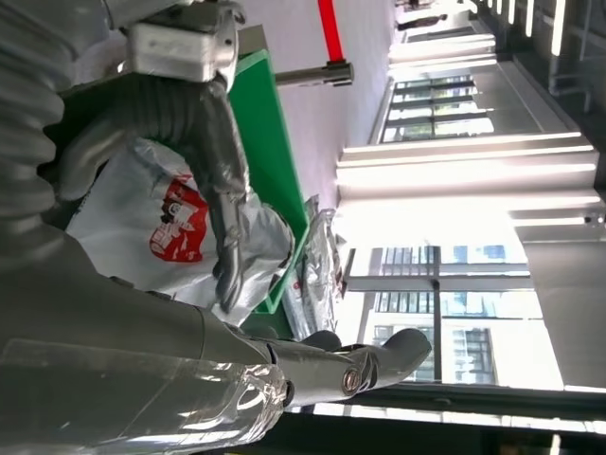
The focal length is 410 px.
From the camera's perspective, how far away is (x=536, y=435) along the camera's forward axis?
1.306 feet

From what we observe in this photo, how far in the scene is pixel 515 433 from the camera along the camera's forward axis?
405 mm

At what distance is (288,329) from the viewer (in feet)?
3.529

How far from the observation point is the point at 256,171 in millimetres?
876
